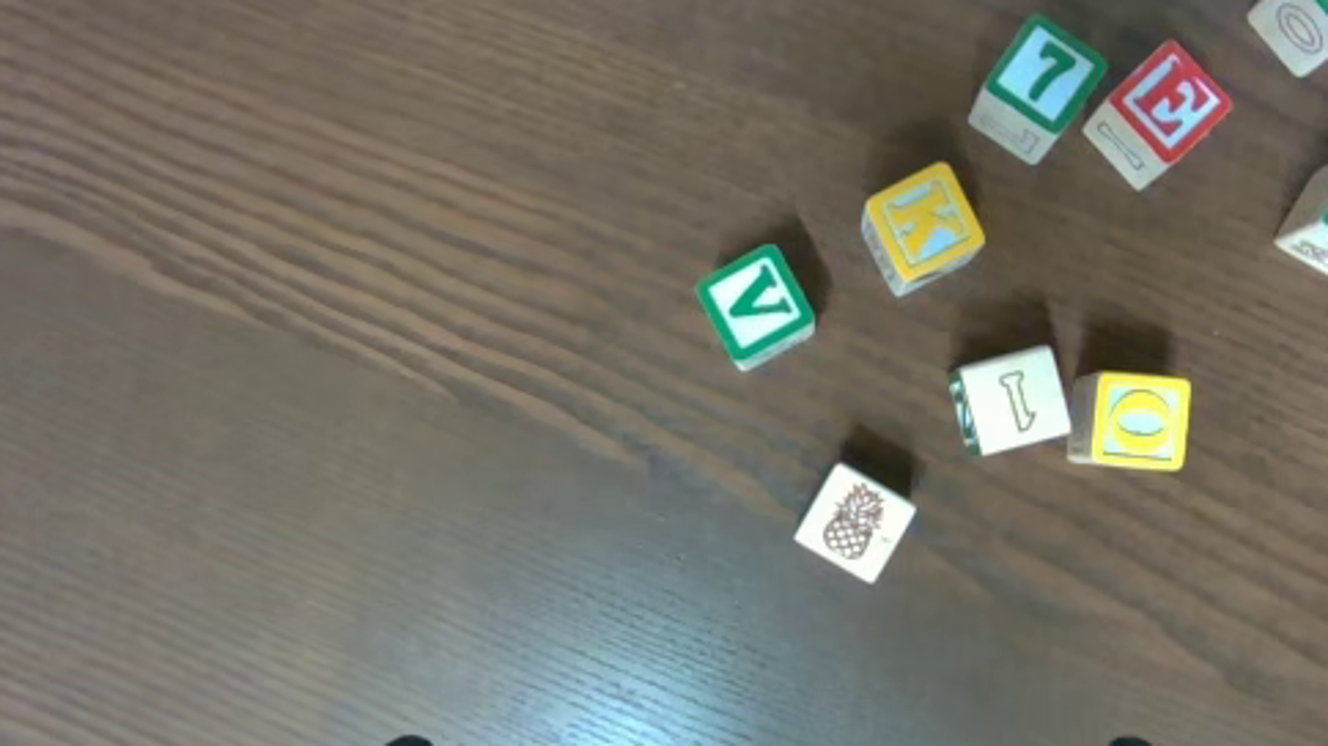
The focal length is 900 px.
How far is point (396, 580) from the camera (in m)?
0.332
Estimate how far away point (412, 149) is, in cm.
32.8
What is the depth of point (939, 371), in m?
0.319
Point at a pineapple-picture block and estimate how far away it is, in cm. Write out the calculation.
Position in the image: (857, 516)
Endpoints: (815, 499), (896, 545)
Size in pixels = √((896 − 815)² + (545 − 499)²) = 93 px
Real size ≈ 3.0 cm
Depth = focal length × real size ÷ size in pixels = 900 × 3.0 ÷ 93 = 29.0 cm
